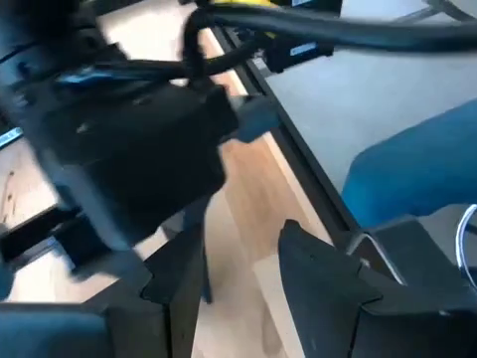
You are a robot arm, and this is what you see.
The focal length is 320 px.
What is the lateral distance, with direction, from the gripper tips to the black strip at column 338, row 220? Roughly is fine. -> Maybe 0.08 metres to the right.
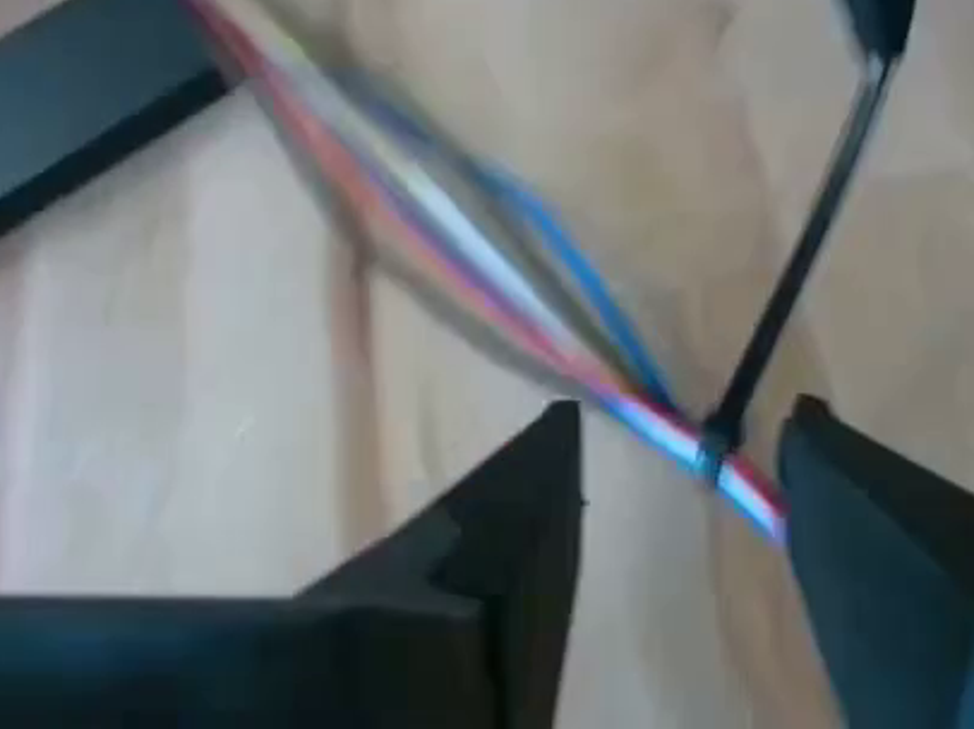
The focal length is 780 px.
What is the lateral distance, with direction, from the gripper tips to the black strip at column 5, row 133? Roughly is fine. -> Maybe 0.16 metres to the left.
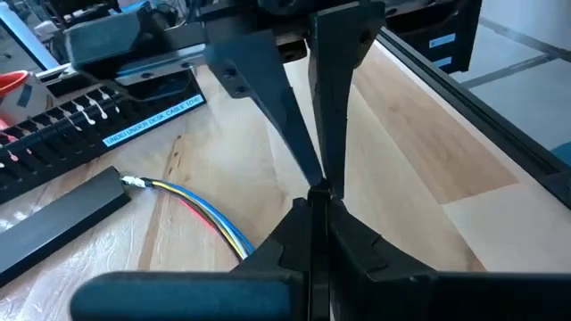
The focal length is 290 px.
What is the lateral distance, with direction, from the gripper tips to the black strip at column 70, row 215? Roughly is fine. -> Maybe 0.18 metres to the left.
